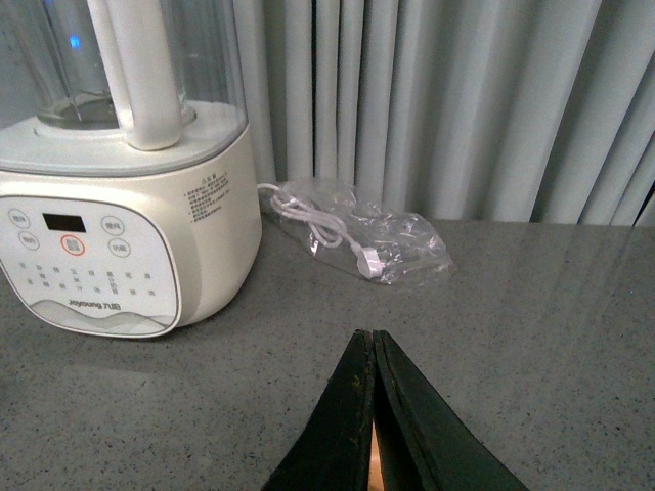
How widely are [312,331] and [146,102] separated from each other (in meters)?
0.24

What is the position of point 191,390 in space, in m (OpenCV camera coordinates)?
(-0.111, 0.113, 0.330)

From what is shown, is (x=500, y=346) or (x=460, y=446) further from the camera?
(x=500, y=346)

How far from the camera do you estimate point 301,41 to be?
45.6 cm

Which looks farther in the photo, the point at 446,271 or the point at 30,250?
the point at 446,271

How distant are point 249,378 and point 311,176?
1.007 feet

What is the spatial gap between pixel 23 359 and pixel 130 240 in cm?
17.2

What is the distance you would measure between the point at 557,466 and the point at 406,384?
28.1 cm

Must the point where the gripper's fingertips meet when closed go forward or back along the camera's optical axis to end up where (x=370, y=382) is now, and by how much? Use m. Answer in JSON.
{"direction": "back", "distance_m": 0.021}

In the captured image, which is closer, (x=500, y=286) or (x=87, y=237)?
(x=87, y=237)

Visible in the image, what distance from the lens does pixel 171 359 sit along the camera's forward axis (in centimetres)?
35.6

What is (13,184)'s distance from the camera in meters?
0.28

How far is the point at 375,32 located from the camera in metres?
0.45

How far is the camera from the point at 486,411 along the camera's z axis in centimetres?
31.8

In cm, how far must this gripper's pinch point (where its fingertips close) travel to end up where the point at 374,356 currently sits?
1.4

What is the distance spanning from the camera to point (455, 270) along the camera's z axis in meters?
0.47

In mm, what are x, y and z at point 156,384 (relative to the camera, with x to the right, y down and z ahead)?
(-142, 110, 334)

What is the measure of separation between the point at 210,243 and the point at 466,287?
280 millimetres

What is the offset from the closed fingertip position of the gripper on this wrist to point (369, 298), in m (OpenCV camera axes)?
(0.036, 0.028, 0.333)

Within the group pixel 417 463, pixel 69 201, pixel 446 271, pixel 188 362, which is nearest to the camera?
pixel 417 463

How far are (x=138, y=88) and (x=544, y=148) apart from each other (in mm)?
486

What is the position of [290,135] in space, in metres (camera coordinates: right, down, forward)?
(-0.050, -0.150, 0.530)

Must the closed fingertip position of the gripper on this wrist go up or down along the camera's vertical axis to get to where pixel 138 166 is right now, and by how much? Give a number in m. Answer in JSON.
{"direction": "up", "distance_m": 0.081}

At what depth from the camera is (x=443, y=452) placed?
62 millimetres

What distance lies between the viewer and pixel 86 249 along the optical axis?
0.987ft

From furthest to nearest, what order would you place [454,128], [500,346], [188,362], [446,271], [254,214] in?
1. [454,128]
2. [446,271]
3. [254,214]
4. [500,346]
5. [188,362]

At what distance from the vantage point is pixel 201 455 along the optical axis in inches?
11.19
